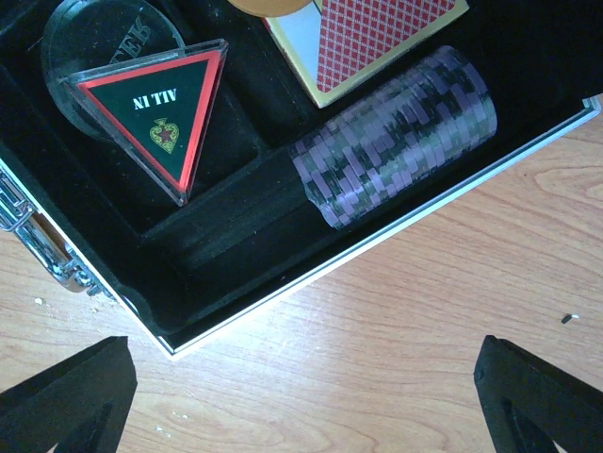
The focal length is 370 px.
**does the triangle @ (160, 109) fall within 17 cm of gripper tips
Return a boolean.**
true

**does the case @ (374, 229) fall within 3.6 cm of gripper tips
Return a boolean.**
false

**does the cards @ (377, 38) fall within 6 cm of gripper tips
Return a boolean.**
false

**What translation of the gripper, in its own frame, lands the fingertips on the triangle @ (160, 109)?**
left by 6.2 cm, then up by 4.9 cm, then forward by 8.7 cm

